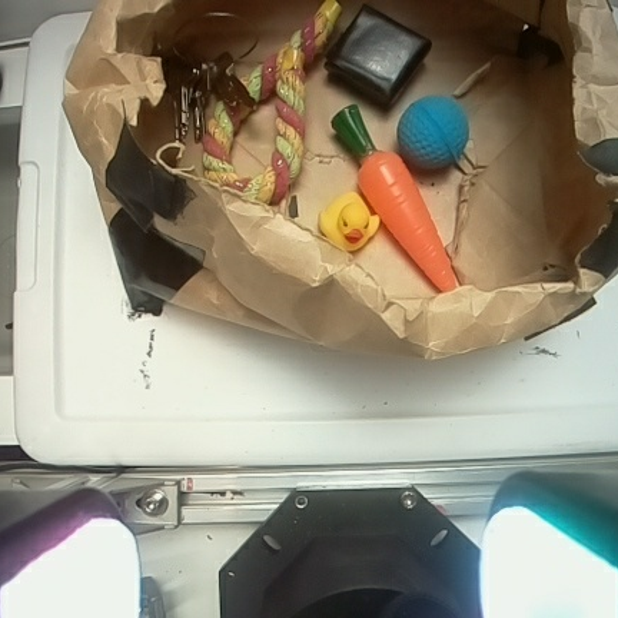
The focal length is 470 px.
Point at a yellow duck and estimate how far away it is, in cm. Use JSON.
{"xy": [351, 221], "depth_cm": 26.1}
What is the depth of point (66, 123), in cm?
29.1
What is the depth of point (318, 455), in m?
0.278
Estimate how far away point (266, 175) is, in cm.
26.6
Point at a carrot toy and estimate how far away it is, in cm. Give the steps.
Position in the image: (408, 219)
Edge pixels: (375, 212), (417, 187)
Size in pixels = √((417 - 375)² + (212 - 187)²) = 49 px
True size ≈ 2.7 cm
Depth = focal length · true size / size in pixels = 470 · 2.7 / 49 = 25.9 cm
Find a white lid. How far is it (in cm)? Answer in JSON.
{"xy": [346, 401], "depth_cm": 28.0}
